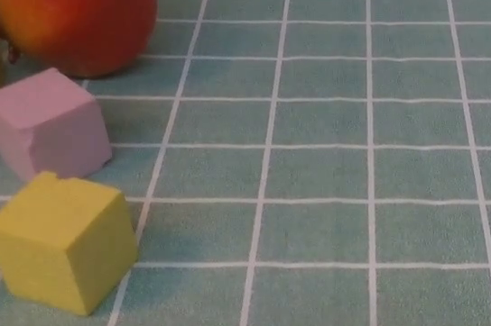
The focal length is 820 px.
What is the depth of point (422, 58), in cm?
44.6
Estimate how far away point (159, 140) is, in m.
0.39
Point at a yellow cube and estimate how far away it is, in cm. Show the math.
Position in the image: (60, 232)
Edges: (44, 303), (79, 179)
Size in the image = √((79 − 44)² + (303 − 179)²) = 129 px
Actual size ≈ 4.9 cm
Depth = focal length × actual size / size in the image = 820 × 4.9 / 129 = 31.1 cm
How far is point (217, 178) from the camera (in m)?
0.37
